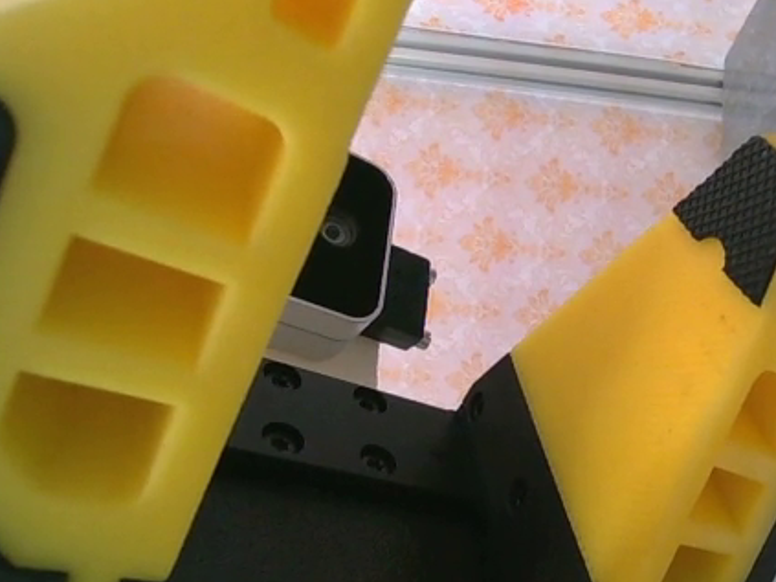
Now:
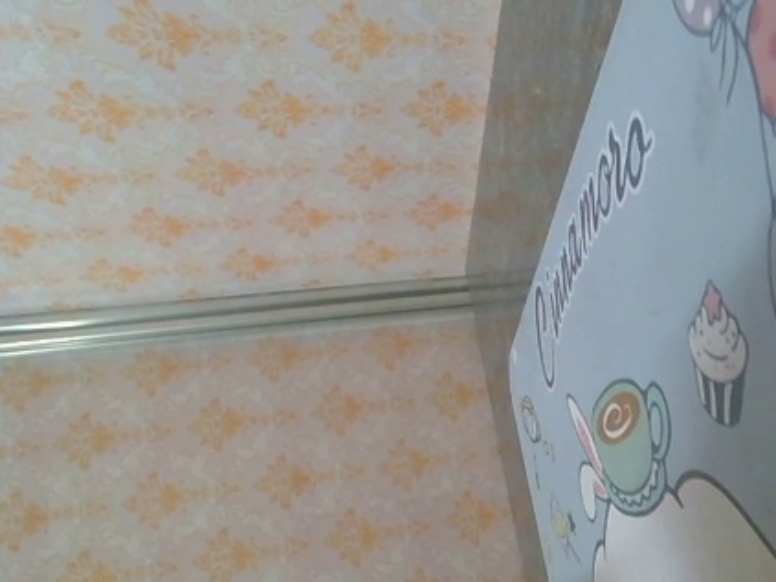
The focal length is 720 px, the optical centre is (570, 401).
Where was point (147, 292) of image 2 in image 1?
hidden
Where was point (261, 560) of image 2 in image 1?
[452, 316]
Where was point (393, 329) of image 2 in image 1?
[625, 112]
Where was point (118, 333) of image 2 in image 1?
hidden
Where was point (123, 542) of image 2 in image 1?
hidden
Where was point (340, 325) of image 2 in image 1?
[572, 95]
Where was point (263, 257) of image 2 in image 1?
out of view
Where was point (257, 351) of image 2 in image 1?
[484, 103]
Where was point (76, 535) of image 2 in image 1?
hidden
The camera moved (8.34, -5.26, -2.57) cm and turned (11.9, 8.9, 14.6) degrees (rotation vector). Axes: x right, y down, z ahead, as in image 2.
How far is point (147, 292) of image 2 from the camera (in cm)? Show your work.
Same point in image 1: hidden, so can't triangulate
Depth: about 73.5 cm
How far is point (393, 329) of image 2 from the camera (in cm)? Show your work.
Same point in image 1: (625, 112)
Lens distortion: small
Corrected for the turn = (625, 112) rotated by (-11.9, -8.9, -14.6) degrees = (461, 281)
Disparity in x = 461 - 393 = 68 px
Pixels from centre = 461 - 570 = -109 px
Depth = (focal length * move right - pixels from centre * move ahead) / disparity = (720 * 8.34 - (-109) * (-2.57)) / 68 = (6004.8 - 280.13) / 68 = 5724.67 / 68 = 84.2 cm
